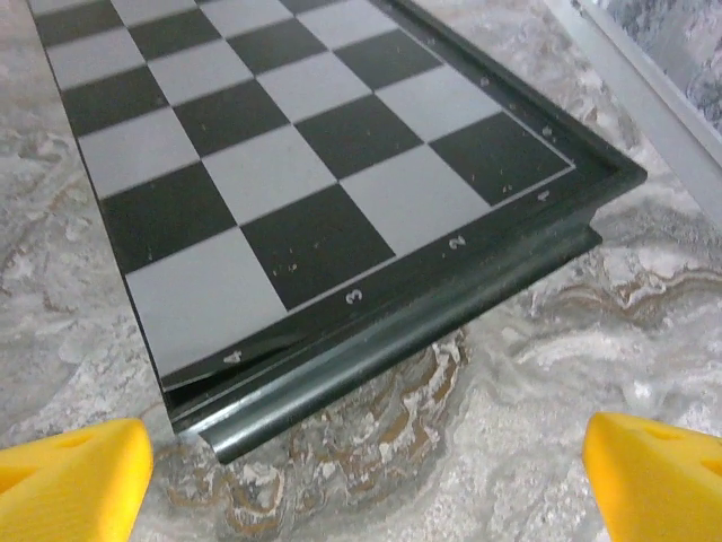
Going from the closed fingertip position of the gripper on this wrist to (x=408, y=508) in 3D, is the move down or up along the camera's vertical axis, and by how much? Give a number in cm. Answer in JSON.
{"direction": "down", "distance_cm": 4.0}

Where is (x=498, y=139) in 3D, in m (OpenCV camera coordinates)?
(0.054, -0.052, 0.174)

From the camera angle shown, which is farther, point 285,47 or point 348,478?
point 285,47

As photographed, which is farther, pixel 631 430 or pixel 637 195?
pixel 637 195

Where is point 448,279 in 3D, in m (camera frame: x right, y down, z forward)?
(0.027, 0.002, 0.140)

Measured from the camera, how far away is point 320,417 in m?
0.156

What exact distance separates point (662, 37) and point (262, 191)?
0.351 meters

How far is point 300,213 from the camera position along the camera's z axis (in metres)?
0.155

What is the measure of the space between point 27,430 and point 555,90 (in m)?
0.301

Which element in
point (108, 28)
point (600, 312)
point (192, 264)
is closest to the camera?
point (192, 264)

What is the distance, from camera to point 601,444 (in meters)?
0.088

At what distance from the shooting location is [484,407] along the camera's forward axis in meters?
0.157

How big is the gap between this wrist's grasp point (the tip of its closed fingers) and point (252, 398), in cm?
4.1

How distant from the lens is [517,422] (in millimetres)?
154

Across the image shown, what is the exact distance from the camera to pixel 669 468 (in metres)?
0.069

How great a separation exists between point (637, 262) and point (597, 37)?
0.212 meters

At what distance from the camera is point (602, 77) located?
0.931 ft

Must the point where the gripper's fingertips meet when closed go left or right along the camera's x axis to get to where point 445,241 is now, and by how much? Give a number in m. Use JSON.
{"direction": "right", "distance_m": 0.027}

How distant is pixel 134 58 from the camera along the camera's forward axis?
0.213m

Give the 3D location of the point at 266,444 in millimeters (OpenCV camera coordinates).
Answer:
(-33, 60, 152)

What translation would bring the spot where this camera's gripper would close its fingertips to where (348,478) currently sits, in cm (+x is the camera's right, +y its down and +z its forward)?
(-0.6, 3.3, 5.2)

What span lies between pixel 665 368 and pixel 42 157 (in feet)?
1.020

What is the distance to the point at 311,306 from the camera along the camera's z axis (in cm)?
13.5

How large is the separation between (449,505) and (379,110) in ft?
0.498

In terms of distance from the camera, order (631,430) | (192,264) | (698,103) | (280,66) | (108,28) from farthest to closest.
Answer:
(698,103) > (108,28) > (280,66) > (192,264) > (631,430)

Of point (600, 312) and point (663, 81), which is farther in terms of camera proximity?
point (663, 81)

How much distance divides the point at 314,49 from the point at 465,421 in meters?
0.182
